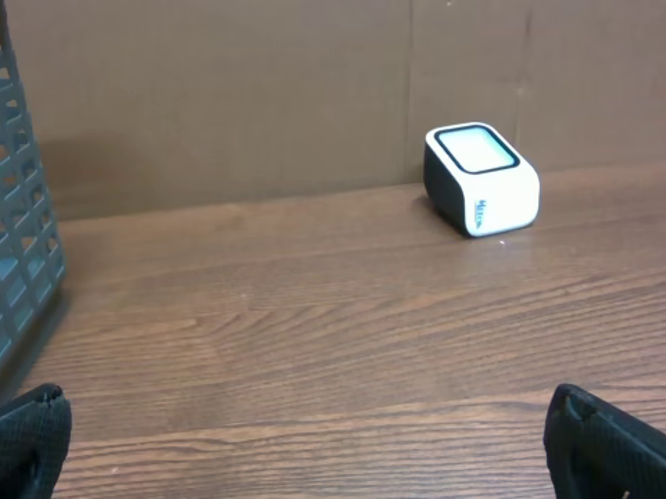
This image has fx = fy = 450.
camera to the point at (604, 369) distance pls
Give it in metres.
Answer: 0.325 metres, roughly.
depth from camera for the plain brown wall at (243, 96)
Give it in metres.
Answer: 0.552 metres from the camera.
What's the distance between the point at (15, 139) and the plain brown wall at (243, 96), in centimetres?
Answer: Approximately 27.6 centimetres.
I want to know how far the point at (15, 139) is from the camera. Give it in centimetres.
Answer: Roughly 33.8 centimetres.
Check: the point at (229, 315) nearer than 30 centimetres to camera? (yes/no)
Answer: no
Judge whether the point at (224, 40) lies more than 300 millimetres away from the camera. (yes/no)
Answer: yes
